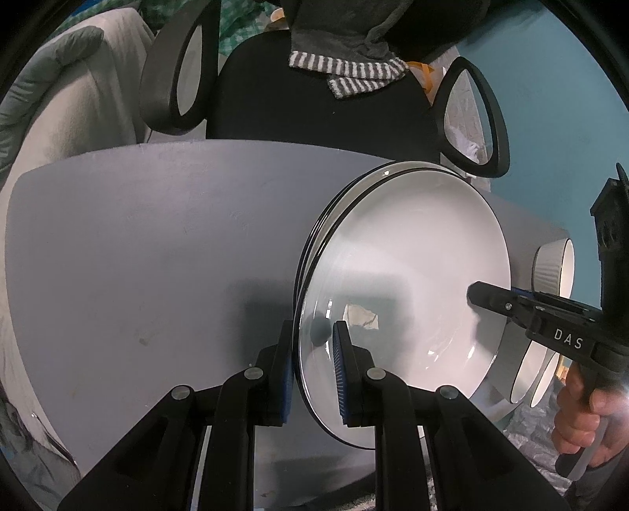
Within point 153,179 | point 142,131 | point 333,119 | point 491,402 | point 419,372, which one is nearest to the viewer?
point 153,179

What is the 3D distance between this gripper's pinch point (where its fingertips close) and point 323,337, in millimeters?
11

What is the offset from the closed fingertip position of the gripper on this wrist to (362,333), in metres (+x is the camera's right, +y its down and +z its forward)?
(0.028, 0.004, 0.004)

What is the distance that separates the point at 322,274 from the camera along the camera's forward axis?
11.4 cm

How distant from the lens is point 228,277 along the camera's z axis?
0.490ft

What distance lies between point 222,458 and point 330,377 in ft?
0.278

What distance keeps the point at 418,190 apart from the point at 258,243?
102 millimetres

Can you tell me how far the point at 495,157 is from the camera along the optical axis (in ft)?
0.989

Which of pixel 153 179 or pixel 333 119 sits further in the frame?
pixel 333 119

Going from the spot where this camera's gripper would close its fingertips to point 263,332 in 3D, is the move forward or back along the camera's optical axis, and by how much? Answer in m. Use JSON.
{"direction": "forward", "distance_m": 0.029}

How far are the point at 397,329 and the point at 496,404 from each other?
353 mm

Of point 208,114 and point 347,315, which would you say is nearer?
point 347,315

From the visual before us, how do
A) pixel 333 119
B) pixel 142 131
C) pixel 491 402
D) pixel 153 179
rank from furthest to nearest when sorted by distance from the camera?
pixel 142 131 → pixel 333 119 → pixel 491 402 → pixel 153 179

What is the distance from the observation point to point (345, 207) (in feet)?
0.363

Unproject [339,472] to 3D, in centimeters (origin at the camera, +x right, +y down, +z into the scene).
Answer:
(3.0, 23.3, 19.7)

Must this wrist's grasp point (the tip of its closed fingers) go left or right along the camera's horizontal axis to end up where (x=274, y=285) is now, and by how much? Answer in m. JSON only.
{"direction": "left", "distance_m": 0.025}

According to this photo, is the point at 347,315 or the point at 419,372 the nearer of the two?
the point at 347,315

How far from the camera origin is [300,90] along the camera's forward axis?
0.357 metres

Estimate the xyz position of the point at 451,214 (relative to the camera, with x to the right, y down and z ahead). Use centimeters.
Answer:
(8.8, -3.2, 13.4)

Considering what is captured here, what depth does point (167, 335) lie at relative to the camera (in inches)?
5.54

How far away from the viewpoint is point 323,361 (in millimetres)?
118

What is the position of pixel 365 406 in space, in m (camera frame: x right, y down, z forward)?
(0.016, 0.045, 0.066)

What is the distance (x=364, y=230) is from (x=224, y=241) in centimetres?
8.6

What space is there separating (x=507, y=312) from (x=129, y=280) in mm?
257

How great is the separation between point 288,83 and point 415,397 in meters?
0.476

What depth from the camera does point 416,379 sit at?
0.150 metres

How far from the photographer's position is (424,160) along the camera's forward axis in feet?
1.430
